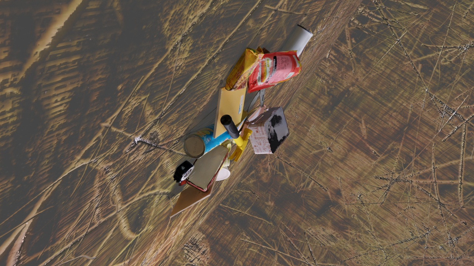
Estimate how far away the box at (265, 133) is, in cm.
131.1
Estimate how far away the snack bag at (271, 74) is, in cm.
105.1
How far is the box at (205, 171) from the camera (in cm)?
116.0
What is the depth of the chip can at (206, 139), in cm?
100.9
